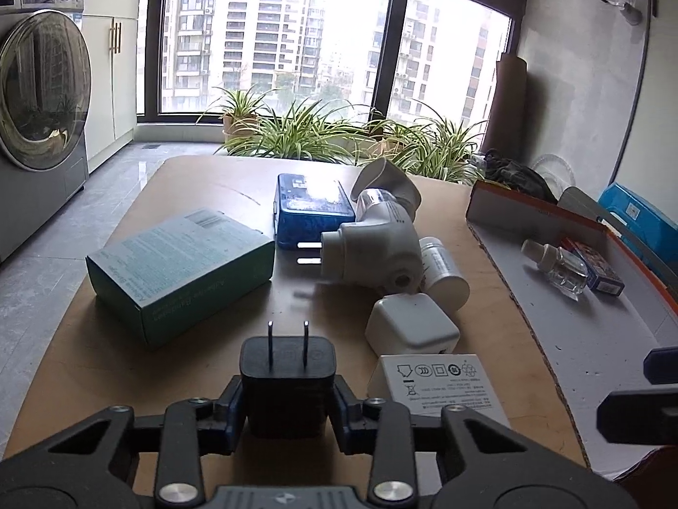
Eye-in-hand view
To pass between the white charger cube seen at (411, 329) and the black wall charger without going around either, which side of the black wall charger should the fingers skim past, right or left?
right
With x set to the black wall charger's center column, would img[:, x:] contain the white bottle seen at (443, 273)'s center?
yes
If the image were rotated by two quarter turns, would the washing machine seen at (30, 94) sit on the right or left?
right
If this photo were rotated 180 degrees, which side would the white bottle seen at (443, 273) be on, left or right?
left
